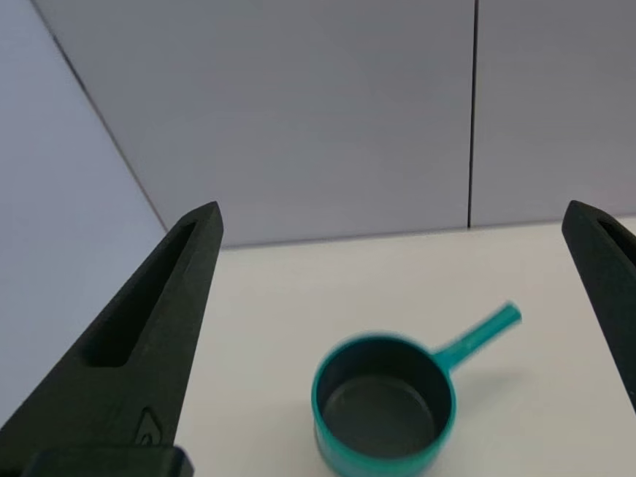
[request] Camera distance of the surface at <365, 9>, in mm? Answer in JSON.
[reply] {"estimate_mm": 443}
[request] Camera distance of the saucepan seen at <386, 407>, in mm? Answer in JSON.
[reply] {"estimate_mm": 423}
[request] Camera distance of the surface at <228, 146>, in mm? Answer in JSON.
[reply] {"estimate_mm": 576}
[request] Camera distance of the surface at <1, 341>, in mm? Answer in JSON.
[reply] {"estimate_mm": 415}
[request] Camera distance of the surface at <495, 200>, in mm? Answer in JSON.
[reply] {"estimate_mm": 592}
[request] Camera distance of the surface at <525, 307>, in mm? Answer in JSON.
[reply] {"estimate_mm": 517}
